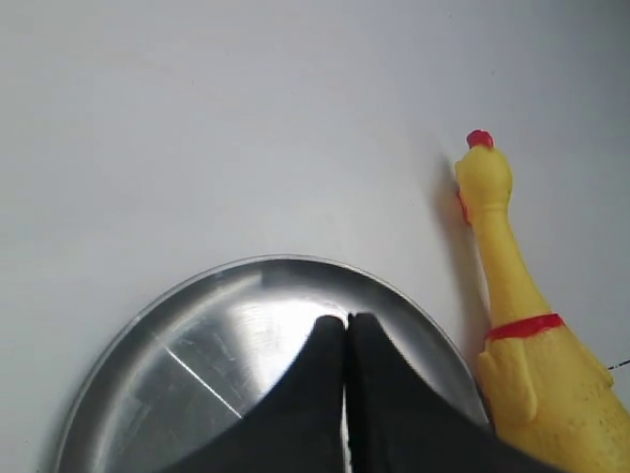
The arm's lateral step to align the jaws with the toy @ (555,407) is 0.122 m to the right.
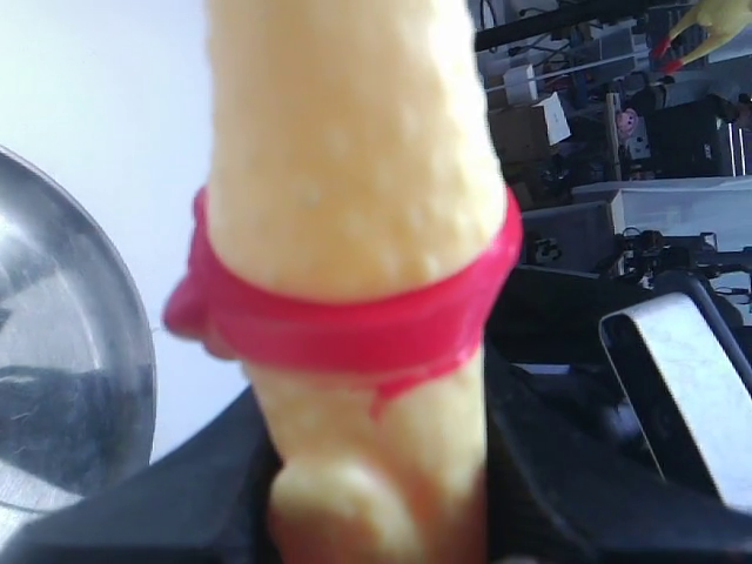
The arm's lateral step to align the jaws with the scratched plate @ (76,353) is 0.159 m to the left.
